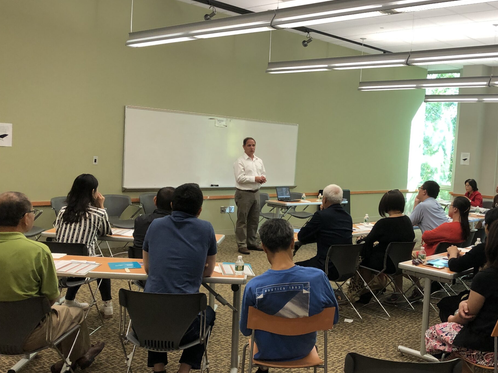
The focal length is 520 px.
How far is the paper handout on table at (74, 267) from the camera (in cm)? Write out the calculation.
Endpoints: (54, 263), (100, 264)
True span: about 30.0 cm
Span in the image = sqrt((100 - 54)^2 + (264 - 263)^2) = 46 px
Distance = focal length * true span / span in the image = 520 * 30.0 / 46 = 339.1 cm
